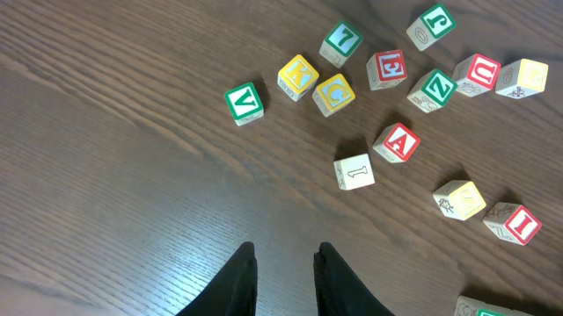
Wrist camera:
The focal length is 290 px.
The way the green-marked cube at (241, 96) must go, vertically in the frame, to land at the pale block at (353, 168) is down.
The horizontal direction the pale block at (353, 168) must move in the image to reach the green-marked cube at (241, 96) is left.
